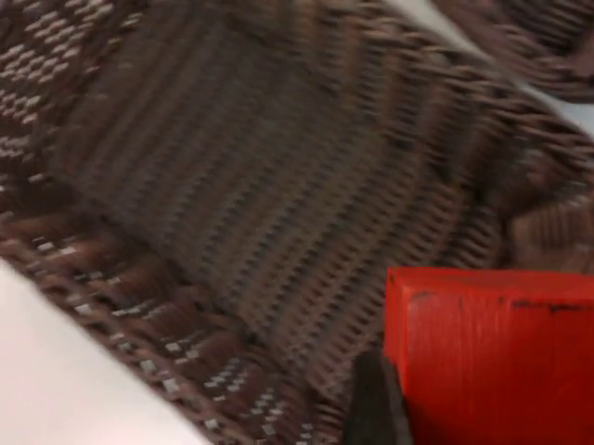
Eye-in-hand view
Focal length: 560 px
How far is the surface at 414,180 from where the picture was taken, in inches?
10.9 inches
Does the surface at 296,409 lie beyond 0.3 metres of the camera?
no
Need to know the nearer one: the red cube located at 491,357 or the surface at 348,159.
the red cube located at 491,357
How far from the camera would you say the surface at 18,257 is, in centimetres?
24.2 centimetres
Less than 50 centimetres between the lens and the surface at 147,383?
yes
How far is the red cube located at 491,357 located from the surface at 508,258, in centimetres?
18.0 centimetres
